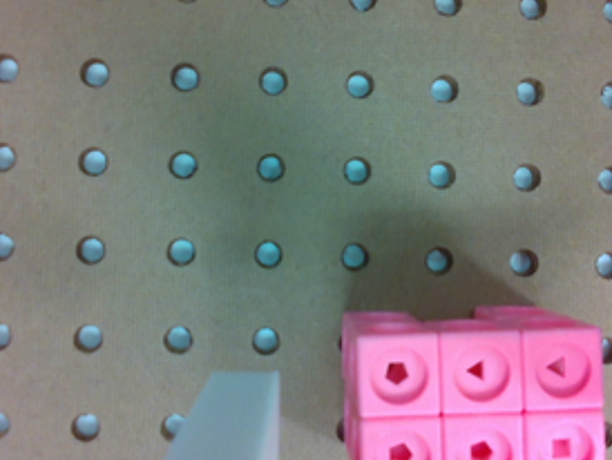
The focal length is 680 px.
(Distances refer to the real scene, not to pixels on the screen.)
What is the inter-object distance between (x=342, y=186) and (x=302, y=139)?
1.8 centimetres

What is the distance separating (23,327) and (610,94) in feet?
0.608

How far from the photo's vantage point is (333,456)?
20.3 cm

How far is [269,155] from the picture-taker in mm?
200

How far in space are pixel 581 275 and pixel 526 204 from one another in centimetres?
2.7

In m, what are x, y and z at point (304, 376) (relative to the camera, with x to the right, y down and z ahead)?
(0.000, 0.043, 0.202)

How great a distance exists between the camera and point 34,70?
7.72 inches

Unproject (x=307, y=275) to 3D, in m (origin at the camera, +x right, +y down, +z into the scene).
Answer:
(0.000, 0.013, 0.201)

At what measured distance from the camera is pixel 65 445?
0.655 ft

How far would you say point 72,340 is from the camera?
0.199m

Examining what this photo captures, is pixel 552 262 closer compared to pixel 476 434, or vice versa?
pixel 476 434

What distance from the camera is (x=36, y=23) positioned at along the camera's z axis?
0.643 feet

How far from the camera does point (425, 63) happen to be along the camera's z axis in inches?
7.90

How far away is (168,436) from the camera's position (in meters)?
0.203

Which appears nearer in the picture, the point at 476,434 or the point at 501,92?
the point at 476,434

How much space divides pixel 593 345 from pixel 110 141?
0.457 feet

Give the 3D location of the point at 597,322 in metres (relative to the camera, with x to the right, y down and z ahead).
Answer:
(0.087, 0.028, 0.205)

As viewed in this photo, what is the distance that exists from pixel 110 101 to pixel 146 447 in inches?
3.94

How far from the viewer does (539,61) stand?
0.663 ft

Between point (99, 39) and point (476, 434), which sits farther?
point (99, 39)

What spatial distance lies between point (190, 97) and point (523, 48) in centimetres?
9.9
